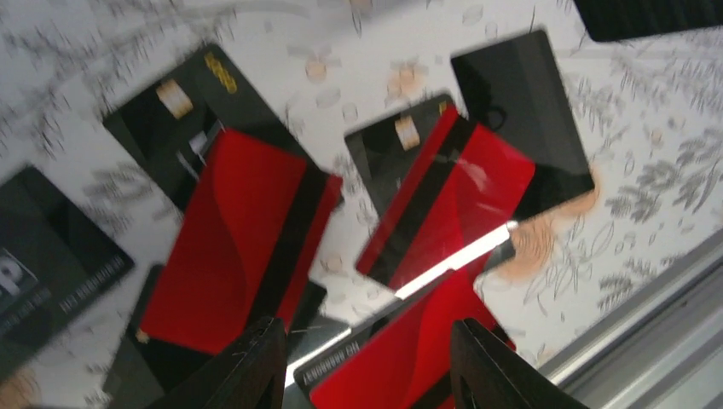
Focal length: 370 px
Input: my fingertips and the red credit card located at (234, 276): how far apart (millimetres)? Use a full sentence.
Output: Distance from the claw tips to the red credit card located at (234, 276) is estimated at 77 millimeters.
